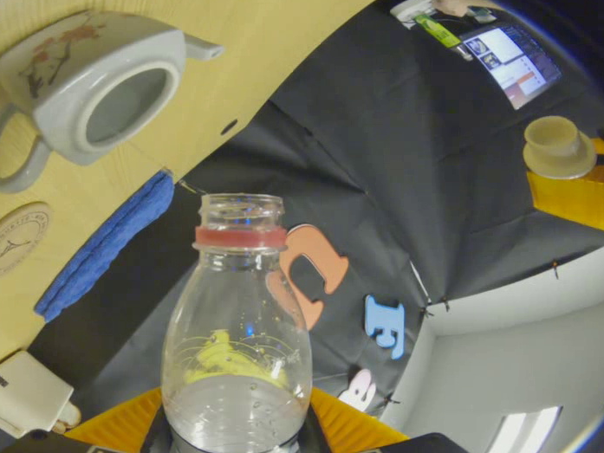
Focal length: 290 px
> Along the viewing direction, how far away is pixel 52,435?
Approximately 3.6 centimeters.
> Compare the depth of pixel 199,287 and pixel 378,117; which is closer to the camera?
Pretty sure it's pixel 199,287.
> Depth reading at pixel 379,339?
I'd say 114.7 centimeters.
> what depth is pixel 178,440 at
Around 7.2 centimeters.
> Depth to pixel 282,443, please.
It's roughly 7.6 centimeters from the lens.
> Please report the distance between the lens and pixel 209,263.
9.0 centimeters from the camera.
